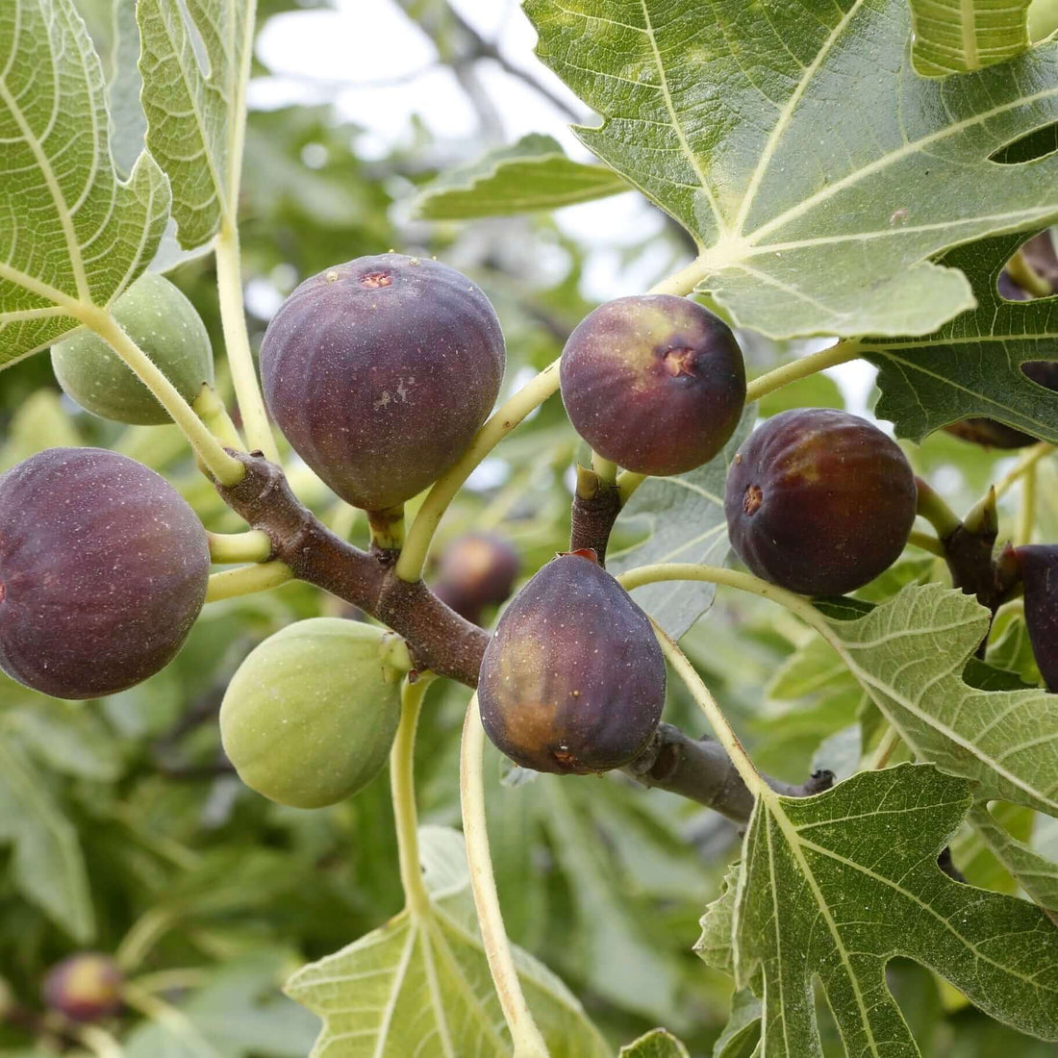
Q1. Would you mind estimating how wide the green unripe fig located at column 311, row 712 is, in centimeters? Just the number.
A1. 3.7

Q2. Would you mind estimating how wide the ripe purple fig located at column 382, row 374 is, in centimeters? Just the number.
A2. 4.8

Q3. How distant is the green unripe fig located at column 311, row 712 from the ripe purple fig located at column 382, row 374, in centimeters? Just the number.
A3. 8.4

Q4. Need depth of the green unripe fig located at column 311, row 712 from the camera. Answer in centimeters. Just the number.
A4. 41.6

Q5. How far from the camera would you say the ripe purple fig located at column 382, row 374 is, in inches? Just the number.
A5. 14.6

